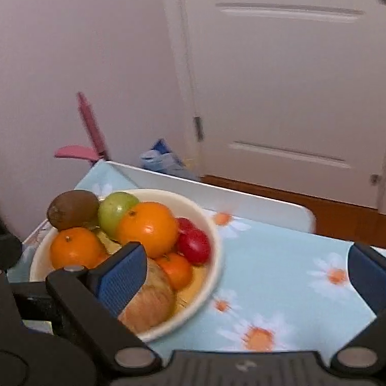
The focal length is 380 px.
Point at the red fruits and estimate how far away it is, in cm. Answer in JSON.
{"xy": [194, 245], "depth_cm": 35.3}
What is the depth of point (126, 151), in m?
1.245
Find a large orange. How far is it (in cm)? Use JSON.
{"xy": [148, 229], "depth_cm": 33.2}
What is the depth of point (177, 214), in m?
0.411
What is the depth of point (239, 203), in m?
0.415
